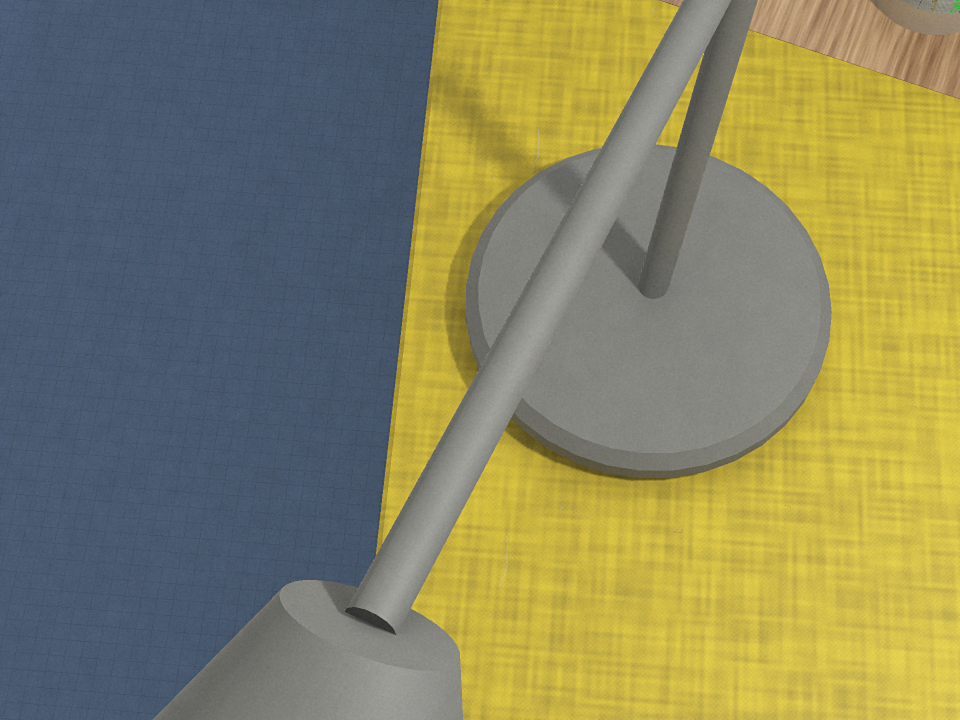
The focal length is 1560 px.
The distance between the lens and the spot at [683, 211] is 567 mm.
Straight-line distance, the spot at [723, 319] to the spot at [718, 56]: 120 mm.
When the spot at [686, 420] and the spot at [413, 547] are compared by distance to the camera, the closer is the spot at [413, 547].
